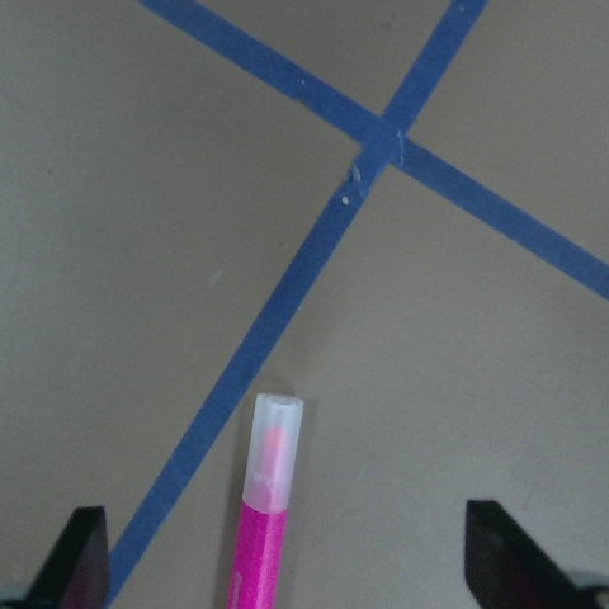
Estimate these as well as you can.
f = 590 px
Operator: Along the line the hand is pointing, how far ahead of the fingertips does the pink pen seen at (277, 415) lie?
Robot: 2.9 centimetres
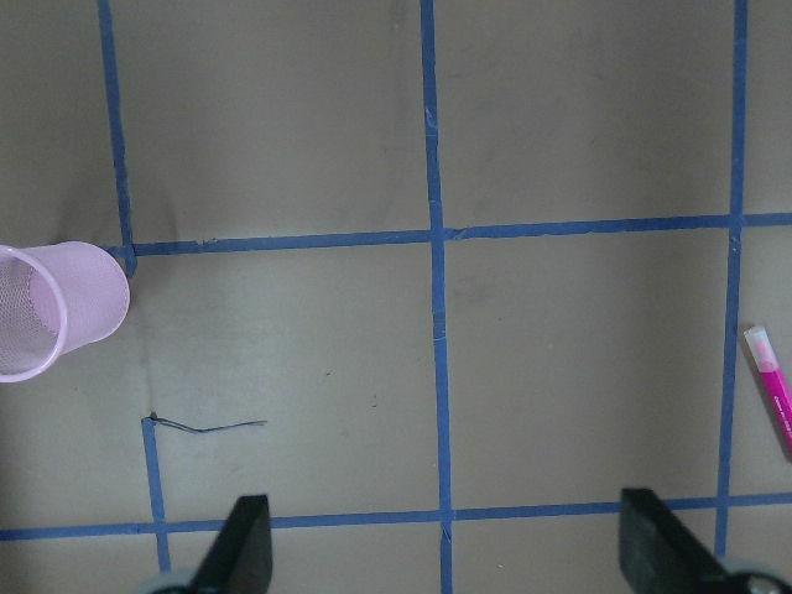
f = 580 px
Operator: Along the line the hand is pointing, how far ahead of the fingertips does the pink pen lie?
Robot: 30.3 centimetres
